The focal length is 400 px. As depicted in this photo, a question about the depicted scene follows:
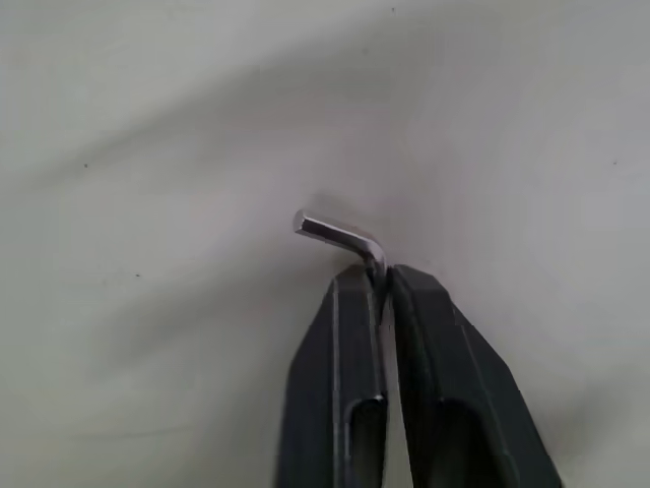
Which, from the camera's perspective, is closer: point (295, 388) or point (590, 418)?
point (295, 388)

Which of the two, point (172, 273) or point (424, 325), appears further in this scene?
point (172, 273)

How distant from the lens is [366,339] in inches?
2.62

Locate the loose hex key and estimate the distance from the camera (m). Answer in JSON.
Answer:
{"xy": [340, 237], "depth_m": 0.096}

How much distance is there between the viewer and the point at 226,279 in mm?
99

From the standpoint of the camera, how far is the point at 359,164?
0.342ft

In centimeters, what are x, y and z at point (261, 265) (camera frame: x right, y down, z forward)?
(-1.5, 0.6, 10.0)

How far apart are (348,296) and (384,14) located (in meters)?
0.081

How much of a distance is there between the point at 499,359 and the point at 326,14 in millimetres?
96

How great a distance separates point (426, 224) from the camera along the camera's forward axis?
103 millimetres

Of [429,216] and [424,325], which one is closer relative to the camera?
[424,325]

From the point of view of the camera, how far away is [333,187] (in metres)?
0.103

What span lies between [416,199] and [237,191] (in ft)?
0.151

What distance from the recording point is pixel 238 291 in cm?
9.9

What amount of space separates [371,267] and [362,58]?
0.187 feet

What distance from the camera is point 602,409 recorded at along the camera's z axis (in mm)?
98

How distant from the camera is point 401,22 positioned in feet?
0.358

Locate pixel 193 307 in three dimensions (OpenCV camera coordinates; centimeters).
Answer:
(-3.1, 1.6, 9.9)
